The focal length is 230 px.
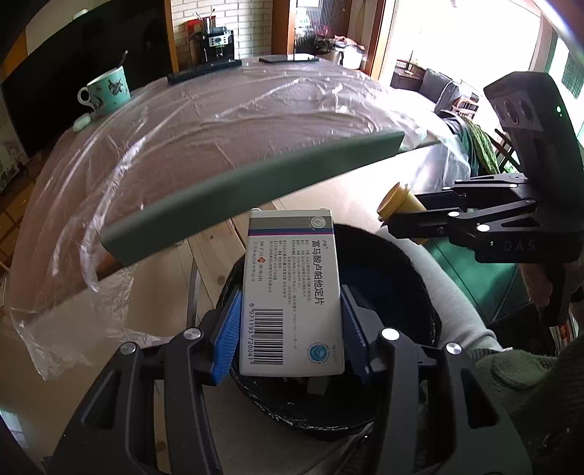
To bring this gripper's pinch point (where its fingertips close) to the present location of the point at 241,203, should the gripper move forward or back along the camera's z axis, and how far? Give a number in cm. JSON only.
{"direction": "forward", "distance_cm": 3.1}

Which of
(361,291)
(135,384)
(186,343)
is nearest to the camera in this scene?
(135,384)

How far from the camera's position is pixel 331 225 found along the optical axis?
12.7cm

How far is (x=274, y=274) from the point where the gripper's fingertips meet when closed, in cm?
2.5

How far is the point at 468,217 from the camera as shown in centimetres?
9.7

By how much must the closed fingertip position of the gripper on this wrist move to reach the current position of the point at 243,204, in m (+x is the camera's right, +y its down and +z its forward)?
(-0.034, -0.060, 0.032)

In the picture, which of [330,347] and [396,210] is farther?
[396,210]

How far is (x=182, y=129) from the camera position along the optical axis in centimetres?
21.2

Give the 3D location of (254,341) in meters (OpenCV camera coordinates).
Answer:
(-0.017, 0.048, 0.096)

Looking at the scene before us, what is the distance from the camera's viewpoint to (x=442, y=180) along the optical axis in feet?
1.291

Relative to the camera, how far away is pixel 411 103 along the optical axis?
310 mm

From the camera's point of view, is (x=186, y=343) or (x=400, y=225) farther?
(x=400, y=225)

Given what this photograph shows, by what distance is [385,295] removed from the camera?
0.285 metres

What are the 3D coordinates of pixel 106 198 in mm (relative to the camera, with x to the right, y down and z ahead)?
(-165, -36, 149)

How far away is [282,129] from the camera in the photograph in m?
0.213

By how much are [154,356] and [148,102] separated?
0.395m

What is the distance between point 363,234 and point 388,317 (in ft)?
0.418

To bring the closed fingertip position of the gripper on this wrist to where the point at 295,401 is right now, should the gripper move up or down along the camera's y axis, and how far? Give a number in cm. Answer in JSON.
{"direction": "down", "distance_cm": 14.5}

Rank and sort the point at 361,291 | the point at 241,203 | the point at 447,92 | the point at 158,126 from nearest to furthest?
the point at 241,203
the point at 158,126
the point at 361,291
the point at 447,92

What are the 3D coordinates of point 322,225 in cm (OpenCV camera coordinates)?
(1.8, -0.8, 12.7)

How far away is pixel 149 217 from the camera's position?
0.404 ft

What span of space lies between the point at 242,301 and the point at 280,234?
1.66 inches

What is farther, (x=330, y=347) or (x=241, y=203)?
(x=241, y=203)

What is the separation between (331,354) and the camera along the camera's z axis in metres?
0.093

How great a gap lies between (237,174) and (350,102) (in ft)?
0.751

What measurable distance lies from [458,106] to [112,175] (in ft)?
7.846

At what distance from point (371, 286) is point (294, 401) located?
0.618 ft
